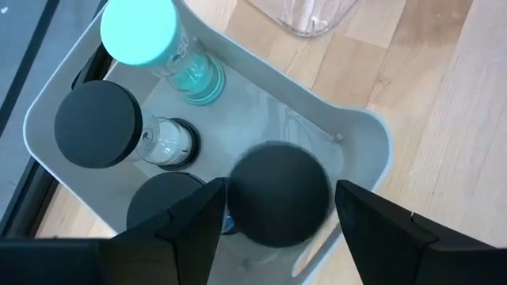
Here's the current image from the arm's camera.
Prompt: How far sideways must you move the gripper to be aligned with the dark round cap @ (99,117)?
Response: left by 3.5 inches

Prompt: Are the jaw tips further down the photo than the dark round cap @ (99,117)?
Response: yes

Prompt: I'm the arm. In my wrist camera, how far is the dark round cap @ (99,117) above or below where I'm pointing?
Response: up by 1.0 inches

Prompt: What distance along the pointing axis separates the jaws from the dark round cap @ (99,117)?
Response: 1.2 inches

